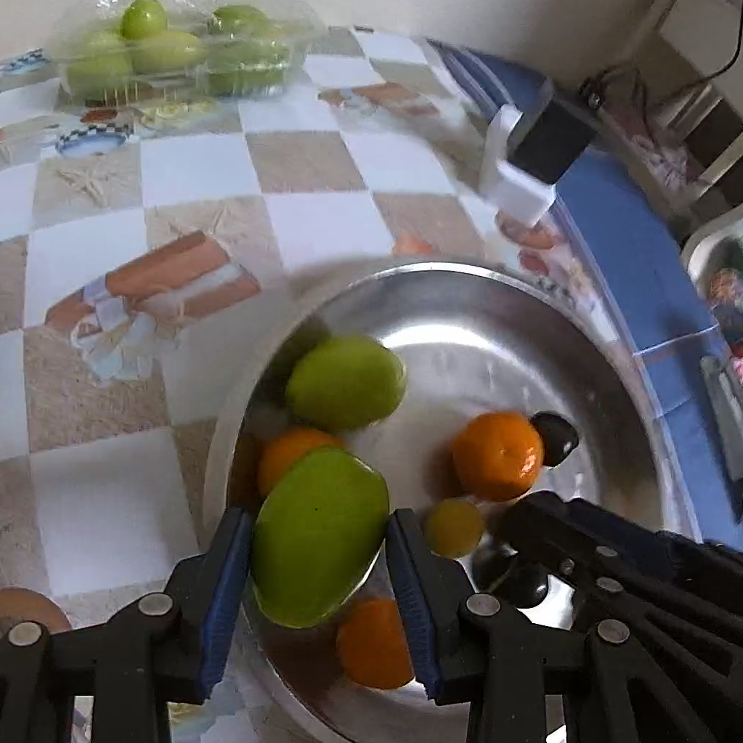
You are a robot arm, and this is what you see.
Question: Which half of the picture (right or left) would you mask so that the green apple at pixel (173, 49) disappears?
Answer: left

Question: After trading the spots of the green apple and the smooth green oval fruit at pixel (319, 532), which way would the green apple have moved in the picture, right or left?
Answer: right

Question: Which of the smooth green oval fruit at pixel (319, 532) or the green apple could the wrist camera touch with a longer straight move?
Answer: the green apple

